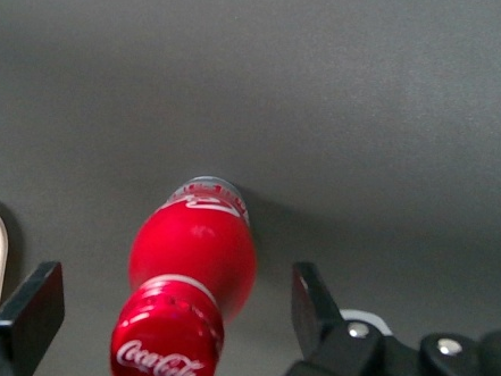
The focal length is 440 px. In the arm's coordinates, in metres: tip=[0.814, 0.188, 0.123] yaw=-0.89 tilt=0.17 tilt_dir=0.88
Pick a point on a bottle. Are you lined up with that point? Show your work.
Bottle: pixel (192, 261)
Going straight down, the gripper lands at: (172, 273)
Offset right in the picture ≈ 0.009 m
Offset up in the picture ≈ 0.006 m
Picture right, in the arm's axes = (cos(yaw), sin(yaw)) = (cos(-0.89), sin(-0.89)) = (0.629, -0.777)
Picture up, in the arm's axes = (-sin(yaw), cos(yaw)) = (0.777, 0.629)
Move = offset right × picture right + offset up × picture up = 0.009 × (0.629, -0.777) + 0.006 × (0.777, 0.629) = (0.010, -0.003) m
Target = tip + move = (0.814, 0.188) + (0.010, -0.003) = (0.824, 0.185) m
Distance to move = √(0.010² + (-0.003)²) = 0.010 m
Lined up (within 0.02 m)? 0.010 < 0.02, so yes
